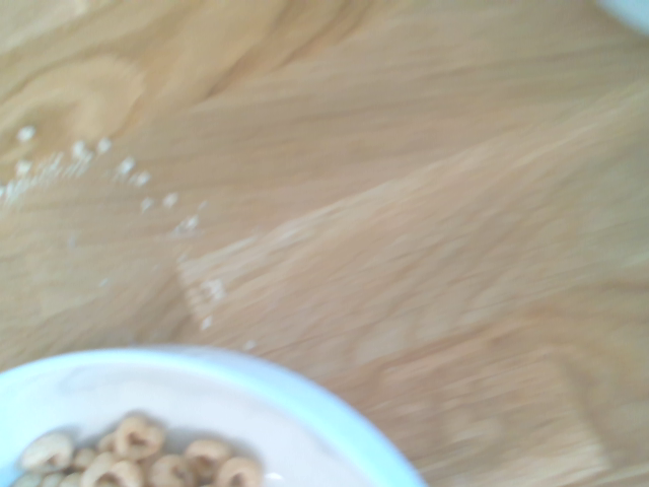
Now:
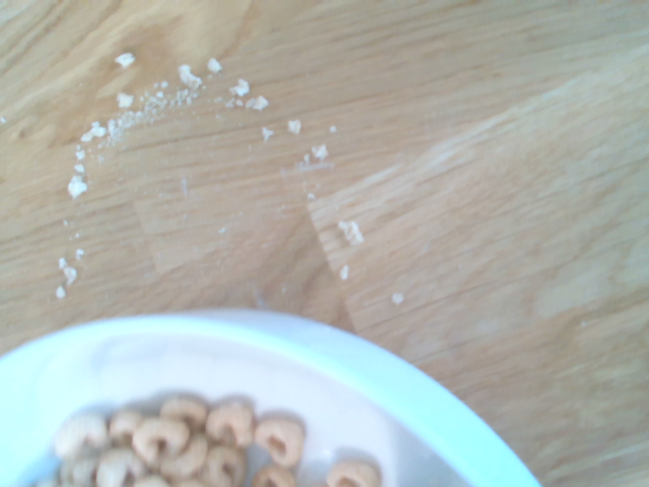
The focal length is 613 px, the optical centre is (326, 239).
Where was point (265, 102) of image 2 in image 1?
[145, 180]
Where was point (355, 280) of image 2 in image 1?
[216, 329]
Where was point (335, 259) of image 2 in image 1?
[199, 312]
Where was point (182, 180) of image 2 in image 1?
[69, 239]
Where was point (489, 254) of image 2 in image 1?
[320, 312]
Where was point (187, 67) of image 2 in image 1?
[81, 144]
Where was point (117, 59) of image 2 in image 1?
[19, 131]
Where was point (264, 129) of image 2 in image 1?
[143, 201]
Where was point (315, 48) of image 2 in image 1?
[192, 138]
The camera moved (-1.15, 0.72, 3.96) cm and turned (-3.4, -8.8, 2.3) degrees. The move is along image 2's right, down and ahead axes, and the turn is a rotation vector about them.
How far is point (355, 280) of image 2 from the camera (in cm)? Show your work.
In image 1: (216, 329)
Lens distortion: small
With the camera's turn undone = (216, 329) rotated by (3.4, 8.8, -2.3) degrees = (315, 293)
Parallax in x = 315 − 355 = -40 px
Pixels from centre = 315 − 326 = -11 px
Depth = (focal length × move right − pixels from centre × move ahead) ÷ parallax = (613 × (-1.15) − (-11) × 3.96) ÷ (-40) = (-704.95 − (-43.56)) ÷ (-40) = -661.39 ÷ (-40) = 16.5 cm
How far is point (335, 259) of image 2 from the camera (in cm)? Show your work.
In image 1: (199, 312)
Lens distortion: small
With the camera's turn undone = (199, 312) rotated by (3.4, 8.8, -2.3) degrees = (298, 277)
Parallax in x = 298 − 335 = -37 px
Pixels from centre = 298 − 326 = -28 px
Depth = (focal length × move right − pixels from centre × move ahead) ÷ parallax = (613 × (-1.15) − (-28) × 3.96) ÷ (-37) = (-704.95 − (-110.88)) ÷ (-37) = -594.07 ÷ (-37) = 16.1 cm
